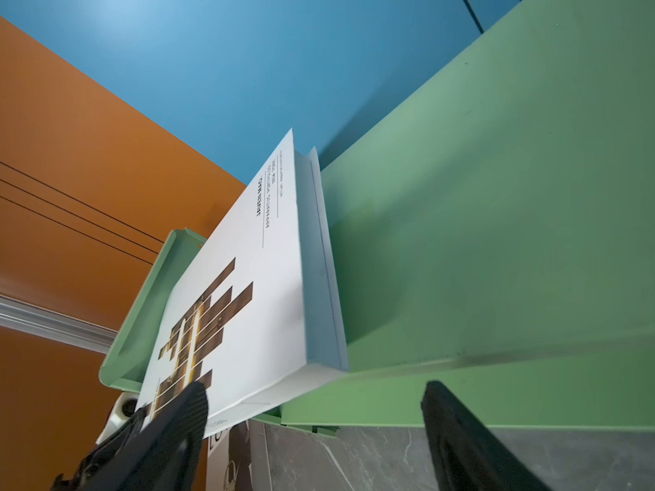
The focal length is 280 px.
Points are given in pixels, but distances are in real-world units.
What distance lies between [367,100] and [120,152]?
340 mm

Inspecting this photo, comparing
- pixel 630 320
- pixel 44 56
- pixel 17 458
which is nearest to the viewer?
pixel 630 320

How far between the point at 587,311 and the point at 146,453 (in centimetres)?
12.9

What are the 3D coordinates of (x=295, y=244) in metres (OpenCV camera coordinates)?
(-0.019, -0.001, 0.154)

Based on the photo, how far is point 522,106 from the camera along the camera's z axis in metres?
0.143

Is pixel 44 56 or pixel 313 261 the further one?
pixel 44 56

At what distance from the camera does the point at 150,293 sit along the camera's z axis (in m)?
0.336

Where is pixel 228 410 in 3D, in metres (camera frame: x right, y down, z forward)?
(-0.054, 0.083, 0.149)

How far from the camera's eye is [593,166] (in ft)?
0.354

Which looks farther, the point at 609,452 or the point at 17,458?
the point at 17,458

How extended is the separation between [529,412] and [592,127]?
18.8 centimetres

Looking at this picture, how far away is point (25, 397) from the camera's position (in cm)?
55.8

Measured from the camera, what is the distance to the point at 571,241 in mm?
103

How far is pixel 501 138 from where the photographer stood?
0.472 feet

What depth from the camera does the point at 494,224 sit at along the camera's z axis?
12.7cm

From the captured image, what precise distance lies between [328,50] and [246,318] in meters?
0.279

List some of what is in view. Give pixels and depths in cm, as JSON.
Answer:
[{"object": "light green shelf", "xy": [526, 213], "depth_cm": 11.9}]

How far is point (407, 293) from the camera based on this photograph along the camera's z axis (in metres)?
0.145
